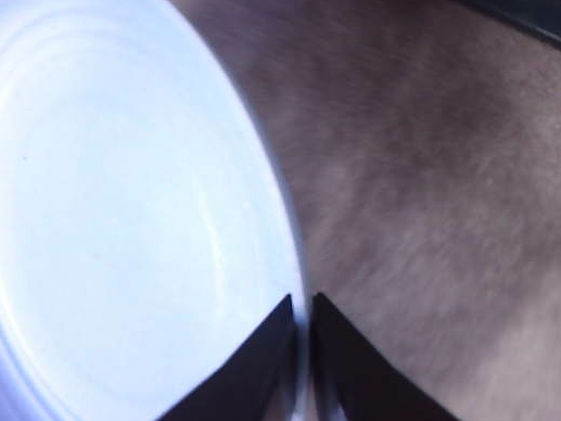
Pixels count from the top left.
Camera distance of pixel (112, 147), in m?

0.158 m.

Tell me how far into the scene pixel (420, 185) sits, measured from the camera. Report lengths in m.

0.180 m.

Camera-to-pixel (104, 303) range, in m?

0.175 m.

Under 0.2 m from the camera, pixel (134, 343)?

Yes.

If I'm looking through this camera, how far away is pixel (279, 29), in m?

0.208 m.

the camera and pixel (134, 327) more than 0.4 m apart?

No.

